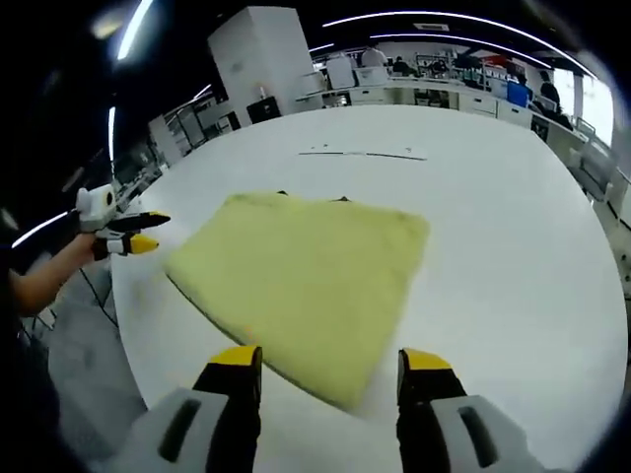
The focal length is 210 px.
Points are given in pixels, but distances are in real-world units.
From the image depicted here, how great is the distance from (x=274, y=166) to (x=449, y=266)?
43.6cm

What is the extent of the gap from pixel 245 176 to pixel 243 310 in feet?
1.24

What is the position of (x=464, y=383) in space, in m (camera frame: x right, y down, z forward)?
(0.106, 0.100, 0.110)

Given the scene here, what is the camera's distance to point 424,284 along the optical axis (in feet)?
0.58

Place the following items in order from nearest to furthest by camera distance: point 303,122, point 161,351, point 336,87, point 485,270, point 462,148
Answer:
point 485,270 < point 161,351 < point 462,148 < point 303,122 < point 336,87

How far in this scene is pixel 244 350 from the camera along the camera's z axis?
94mm

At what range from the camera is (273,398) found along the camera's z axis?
0.14 m

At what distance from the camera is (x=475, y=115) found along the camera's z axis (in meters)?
0.53

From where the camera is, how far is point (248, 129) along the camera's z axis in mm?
1065

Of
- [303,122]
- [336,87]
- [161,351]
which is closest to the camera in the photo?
[161,351]

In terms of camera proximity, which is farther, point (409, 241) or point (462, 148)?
point (462, 148)

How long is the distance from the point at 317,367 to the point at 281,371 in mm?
33

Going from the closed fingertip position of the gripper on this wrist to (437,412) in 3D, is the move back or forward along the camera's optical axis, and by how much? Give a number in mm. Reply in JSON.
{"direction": "back", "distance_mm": 81}

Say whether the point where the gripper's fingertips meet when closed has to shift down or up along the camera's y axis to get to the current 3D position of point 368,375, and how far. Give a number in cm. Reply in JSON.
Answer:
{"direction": "down", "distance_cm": 3.9}

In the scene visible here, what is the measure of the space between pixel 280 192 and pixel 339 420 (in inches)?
13.35

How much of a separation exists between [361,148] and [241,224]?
301mm

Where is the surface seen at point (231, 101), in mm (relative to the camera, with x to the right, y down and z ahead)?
(-1396, -2242, 2215)

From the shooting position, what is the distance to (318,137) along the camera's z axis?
538 millimetres

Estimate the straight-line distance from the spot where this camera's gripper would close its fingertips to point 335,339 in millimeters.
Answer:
41

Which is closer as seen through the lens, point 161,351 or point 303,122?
point 161,351

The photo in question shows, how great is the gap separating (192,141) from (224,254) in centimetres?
618.6

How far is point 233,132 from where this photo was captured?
49.45 inches

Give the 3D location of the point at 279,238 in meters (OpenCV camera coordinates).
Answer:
(-0.060, -0.018, 0.263)

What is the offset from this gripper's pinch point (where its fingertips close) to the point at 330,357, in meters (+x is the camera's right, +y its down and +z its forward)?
(-0.007, 0.030, 0.028)

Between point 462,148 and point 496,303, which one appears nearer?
point 496,303

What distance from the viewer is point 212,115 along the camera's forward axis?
13.801 feet

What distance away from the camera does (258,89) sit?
196.8 cm
